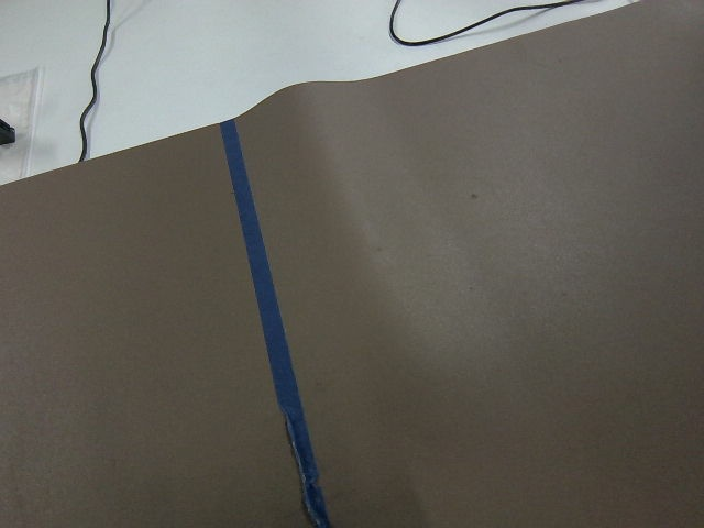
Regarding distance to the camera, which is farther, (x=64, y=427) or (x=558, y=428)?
(x=64, y=427)

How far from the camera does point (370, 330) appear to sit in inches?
9.64

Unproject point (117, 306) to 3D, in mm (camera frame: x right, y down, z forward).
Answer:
(-124, 21, 270)

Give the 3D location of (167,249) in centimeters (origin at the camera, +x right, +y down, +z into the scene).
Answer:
(-10.3, -1.0, 28.6)

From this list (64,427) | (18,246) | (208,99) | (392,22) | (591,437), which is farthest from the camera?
(392,22)

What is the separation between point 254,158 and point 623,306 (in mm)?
218

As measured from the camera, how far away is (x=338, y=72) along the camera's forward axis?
0.522m

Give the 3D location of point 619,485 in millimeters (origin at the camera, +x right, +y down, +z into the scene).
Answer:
(104, 85, 197)

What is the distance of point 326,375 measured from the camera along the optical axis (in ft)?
0.772

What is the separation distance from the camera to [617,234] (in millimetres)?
257

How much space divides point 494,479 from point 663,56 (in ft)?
0.931

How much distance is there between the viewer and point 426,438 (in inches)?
8.49

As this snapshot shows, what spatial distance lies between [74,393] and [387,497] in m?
0.157

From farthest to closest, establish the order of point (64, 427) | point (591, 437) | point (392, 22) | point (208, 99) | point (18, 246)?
1. point (392, 22)
2. point (208, 99)
3. point (18, 246)
4. point (64, 427)
5. point (591, 437)

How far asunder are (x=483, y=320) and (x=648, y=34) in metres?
0.241

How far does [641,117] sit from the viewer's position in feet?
0.974

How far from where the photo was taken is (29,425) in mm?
240

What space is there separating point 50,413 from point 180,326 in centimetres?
7.1

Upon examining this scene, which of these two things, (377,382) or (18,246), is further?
(18,246)

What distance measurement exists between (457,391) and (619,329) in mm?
79

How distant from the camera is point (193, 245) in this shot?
28.5cm

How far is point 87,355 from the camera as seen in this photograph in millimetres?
256

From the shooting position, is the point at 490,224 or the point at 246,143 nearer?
the point at 490,224
